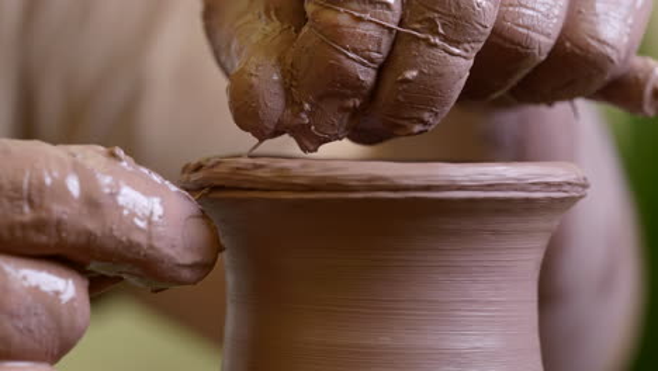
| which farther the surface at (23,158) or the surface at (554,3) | the surface at (554,3) |
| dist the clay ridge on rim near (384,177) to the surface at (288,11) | 5.5 centimeters |
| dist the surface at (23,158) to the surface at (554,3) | 15.3 centimeters |
